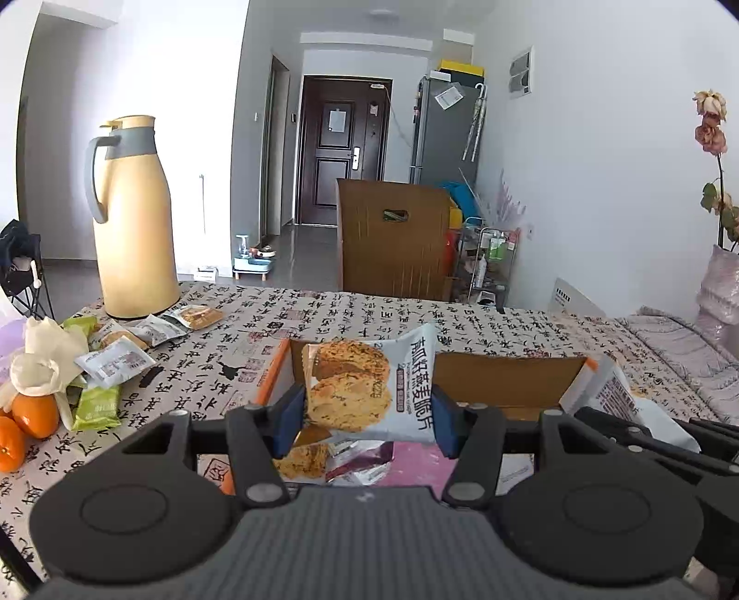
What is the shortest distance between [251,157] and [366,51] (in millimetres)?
2452

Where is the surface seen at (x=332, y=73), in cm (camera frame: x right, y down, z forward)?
(-44.7, -308.8, 379.2)

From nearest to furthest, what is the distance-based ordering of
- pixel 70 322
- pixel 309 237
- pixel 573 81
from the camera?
pixel 70 322, pixel 573 81, pixel 309 237

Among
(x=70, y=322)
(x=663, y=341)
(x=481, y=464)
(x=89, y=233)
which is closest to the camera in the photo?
(x=481, y=464)

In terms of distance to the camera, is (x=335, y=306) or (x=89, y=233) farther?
(x=89, y=233)

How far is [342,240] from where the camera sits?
1061mm

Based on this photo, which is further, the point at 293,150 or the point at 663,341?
the point at 293,150

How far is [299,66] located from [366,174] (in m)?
1.81

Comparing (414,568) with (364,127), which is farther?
(364,127)

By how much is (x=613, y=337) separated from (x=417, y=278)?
2.332 ft

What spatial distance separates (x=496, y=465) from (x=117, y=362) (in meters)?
0.38

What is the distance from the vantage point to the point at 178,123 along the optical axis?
214.6 cm

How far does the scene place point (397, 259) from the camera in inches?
44.34

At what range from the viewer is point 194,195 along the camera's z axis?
2.39 metres

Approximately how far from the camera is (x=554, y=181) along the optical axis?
1.49 m

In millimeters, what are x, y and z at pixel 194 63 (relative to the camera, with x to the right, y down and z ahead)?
(-1348, -1904, 1945)

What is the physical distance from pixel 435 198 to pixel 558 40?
4.327ft

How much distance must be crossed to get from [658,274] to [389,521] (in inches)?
47.37

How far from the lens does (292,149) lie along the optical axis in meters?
4.05

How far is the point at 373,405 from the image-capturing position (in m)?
0.14

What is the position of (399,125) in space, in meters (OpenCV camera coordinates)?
(0.434, -2.415, 4.134)

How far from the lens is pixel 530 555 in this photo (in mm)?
39

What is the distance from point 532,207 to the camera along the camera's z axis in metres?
1.75
